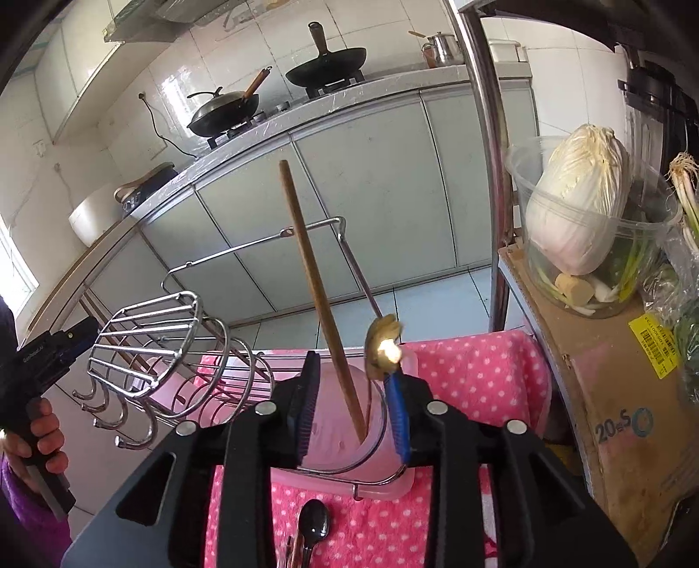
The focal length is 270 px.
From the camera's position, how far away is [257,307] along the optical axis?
1180 millimetres

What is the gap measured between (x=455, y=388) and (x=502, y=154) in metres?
0.297

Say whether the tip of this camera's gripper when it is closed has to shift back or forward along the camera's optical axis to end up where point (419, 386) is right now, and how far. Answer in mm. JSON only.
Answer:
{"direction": "back", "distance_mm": 37}

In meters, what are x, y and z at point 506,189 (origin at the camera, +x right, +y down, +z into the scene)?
(0.216, -0.138, 0.311)

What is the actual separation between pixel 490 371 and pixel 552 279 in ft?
0.464

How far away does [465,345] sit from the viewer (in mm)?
293

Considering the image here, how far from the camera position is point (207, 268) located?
102.0 cm

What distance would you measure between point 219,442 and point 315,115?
0.782 m

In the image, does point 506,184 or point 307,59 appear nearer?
point 506,184

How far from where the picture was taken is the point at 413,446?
0.064m

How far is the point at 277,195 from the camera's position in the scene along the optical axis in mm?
815

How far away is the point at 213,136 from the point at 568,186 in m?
1.163

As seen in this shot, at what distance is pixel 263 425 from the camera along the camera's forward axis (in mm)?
68

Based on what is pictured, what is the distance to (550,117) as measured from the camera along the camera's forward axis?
1.672 ft

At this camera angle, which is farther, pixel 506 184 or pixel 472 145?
pixel 472 145

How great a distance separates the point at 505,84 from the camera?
1.719 ft

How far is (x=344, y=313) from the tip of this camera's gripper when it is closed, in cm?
99.7

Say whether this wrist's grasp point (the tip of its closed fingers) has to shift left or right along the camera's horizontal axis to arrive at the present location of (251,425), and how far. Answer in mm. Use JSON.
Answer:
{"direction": "left", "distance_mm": 30}

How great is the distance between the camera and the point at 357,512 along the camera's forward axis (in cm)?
20.5

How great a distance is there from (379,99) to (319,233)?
49.3 cm

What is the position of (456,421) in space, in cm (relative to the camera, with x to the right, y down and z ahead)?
(3.1, 3.9, 6.8)

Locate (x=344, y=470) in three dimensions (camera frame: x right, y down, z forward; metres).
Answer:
(-0.003, 0.092, 0.114)

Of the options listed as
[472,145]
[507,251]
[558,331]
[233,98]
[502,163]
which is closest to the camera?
[558,331]

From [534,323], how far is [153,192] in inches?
50.13

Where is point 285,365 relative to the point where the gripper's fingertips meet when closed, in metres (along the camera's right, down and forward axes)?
(-0.087, 0.063, 0.203)

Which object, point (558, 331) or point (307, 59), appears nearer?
point (558, 331)

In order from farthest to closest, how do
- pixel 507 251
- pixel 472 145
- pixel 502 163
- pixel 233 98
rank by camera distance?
pixel 233 98 > pixel 472 145 > pixel 507 251 > pixel 502 163
